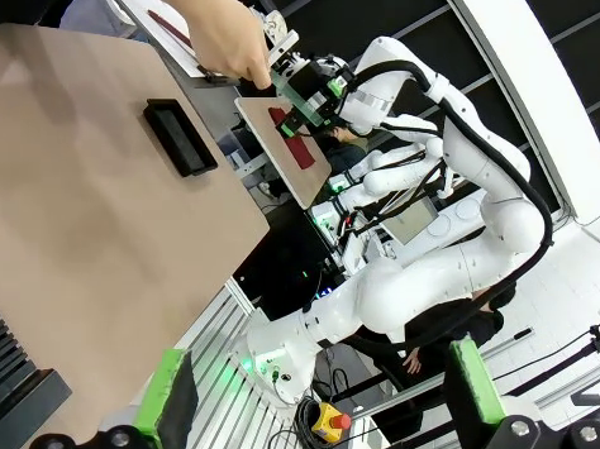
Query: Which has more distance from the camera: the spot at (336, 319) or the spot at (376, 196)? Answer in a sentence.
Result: It would be the spot at (376, 196).
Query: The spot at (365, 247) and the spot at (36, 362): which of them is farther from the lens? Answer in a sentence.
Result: The spot at (365, 247) is deeper.
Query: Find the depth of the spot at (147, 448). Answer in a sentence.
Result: I'd estimate 9.2cm.
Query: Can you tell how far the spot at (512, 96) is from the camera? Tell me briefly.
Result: 432.5cm, roughly.
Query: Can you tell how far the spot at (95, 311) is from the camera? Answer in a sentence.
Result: It's roughly 52.3cm from the lens.
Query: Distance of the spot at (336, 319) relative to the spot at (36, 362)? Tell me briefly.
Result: ~69.5cm
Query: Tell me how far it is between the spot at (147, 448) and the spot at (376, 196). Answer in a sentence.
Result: I'd say 201.0cm.
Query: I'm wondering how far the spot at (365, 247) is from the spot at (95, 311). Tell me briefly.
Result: ~214.5cm
